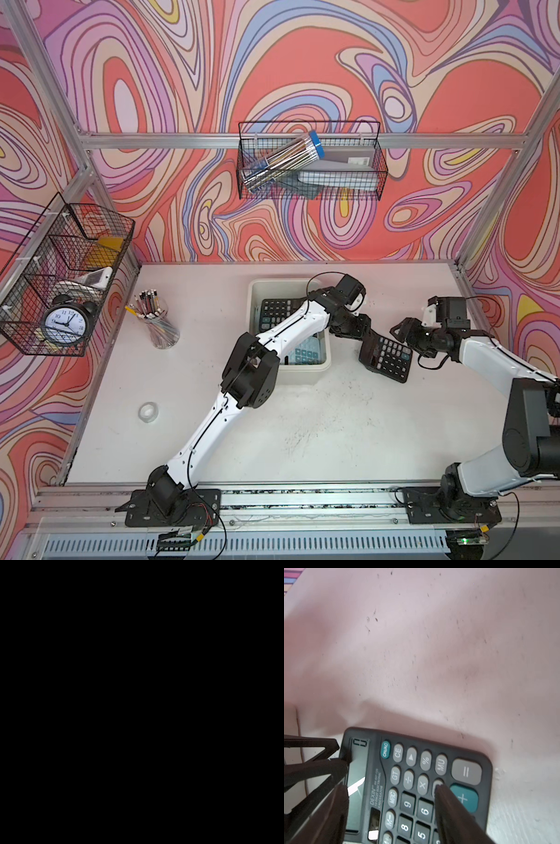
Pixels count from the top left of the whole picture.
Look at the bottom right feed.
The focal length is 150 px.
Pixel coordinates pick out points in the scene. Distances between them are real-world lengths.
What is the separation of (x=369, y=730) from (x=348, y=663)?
0.105m

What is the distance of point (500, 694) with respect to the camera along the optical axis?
150mm

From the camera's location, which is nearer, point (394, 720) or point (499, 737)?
point (499, 737)

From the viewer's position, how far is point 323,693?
0.233 m

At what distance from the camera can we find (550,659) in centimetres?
14.0

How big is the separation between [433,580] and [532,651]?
0.119m

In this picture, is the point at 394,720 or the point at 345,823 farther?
the point at 394,720

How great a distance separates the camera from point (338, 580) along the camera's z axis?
9.04 inches

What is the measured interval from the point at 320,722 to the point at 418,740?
17.9 centimetres

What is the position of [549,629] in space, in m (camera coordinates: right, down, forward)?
(0.097, -0.056, 0.141)

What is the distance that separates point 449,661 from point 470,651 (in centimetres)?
2.0

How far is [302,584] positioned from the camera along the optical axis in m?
0.268

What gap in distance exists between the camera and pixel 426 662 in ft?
0.569

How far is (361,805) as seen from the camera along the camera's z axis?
17.0 centimetres

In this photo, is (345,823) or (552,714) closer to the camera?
(345,823)

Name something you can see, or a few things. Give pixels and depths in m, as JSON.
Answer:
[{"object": "calculator", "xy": [419, 759], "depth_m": 0.159}]

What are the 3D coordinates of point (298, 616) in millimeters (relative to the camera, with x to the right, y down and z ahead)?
(-247, -168, 268)

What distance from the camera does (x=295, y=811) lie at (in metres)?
0.125
